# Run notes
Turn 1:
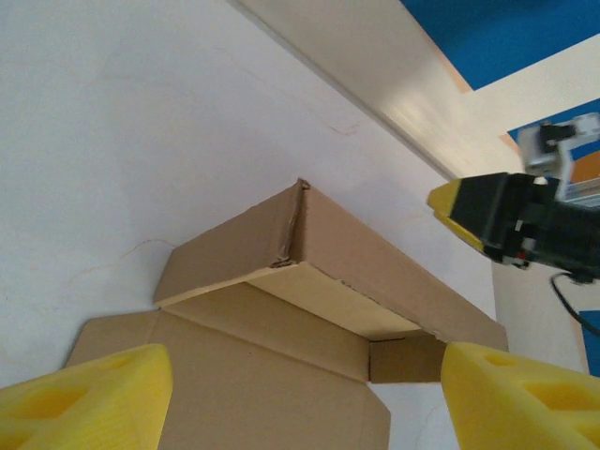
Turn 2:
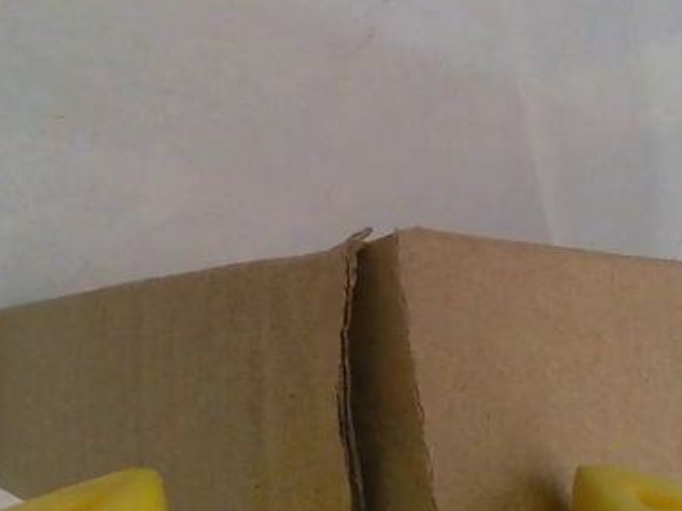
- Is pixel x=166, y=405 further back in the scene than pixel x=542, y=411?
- Yes
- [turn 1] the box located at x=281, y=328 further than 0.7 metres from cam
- No
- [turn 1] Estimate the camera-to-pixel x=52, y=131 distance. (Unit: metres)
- 0.267 metres
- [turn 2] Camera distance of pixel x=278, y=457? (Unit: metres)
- 0.095 metres
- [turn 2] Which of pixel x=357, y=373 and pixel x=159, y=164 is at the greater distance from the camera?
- Pixel x=159, y=164
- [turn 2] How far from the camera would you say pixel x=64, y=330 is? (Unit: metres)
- 0.159 metres
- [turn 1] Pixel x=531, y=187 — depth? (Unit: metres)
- 0.291 metres
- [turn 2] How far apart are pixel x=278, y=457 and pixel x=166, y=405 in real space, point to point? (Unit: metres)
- 0.033 metres
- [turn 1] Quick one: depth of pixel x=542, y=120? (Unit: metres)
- 0.584 metres
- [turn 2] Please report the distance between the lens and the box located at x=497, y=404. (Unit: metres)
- 0.092 metres
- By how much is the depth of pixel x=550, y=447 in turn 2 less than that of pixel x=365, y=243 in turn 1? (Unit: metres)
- 0.130 metres
